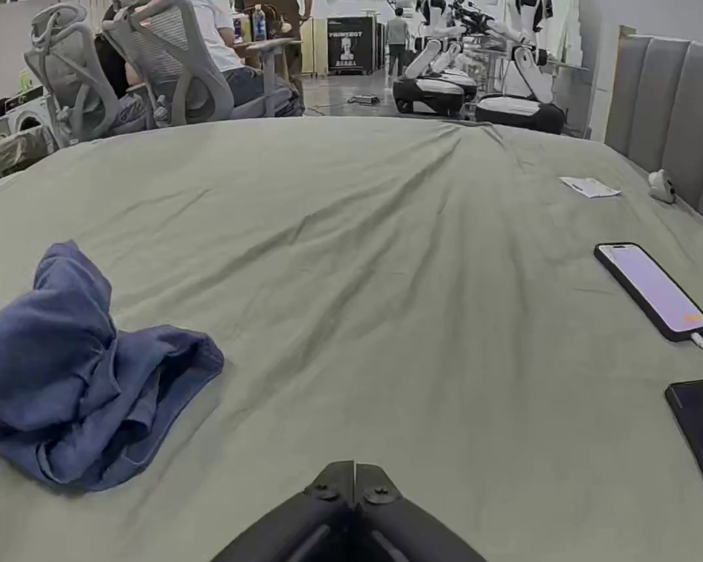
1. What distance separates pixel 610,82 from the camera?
2180 millimetres.
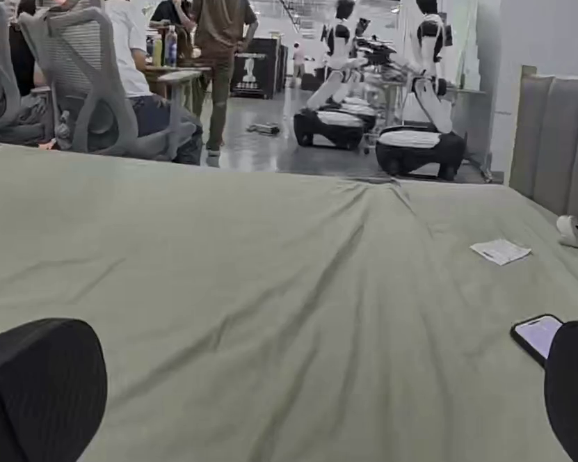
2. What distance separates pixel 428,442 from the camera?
321 millimetres.
